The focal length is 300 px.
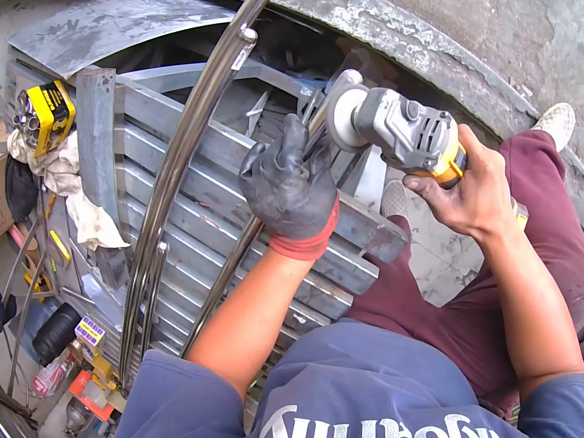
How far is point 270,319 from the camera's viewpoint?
366 mm

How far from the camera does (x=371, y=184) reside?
536 millimetres

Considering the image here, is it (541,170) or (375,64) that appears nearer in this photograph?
(541,170)

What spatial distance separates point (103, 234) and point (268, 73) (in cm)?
81.9

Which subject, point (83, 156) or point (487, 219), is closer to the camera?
point (487, 219)

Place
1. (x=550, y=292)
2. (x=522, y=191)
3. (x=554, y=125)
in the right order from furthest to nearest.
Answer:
(x=554, y=125)
(x=522, y=191)
(x=550, y=292)

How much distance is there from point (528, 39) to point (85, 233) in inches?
48.24

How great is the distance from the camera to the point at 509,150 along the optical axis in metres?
0.59

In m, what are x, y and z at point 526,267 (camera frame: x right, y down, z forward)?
(0.271, 0.050, 0.265)

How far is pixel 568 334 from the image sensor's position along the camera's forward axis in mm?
228

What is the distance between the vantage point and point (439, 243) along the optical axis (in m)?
1.28

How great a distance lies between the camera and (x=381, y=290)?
0.60 meters

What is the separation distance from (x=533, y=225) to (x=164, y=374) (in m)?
0.61

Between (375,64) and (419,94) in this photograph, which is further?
(419,94)

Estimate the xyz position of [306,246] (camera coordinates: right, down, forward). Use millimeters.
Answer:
(18, 33, 367)

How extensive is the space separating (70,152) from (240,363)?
1.694 ft

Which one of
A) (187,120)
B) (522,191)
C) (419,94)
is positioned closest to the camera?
(187,120)

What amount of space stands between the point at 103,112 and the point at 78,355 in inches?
57.50

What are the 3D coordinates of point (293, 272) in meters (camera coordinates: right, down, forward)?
(0.002, 0.067, 0.377)

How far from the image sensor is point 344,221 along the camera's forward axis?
1.310ft

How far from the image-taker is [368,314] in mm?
524

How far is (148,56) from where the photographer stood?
1.05 metres

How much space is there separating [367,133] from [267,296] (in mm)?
229
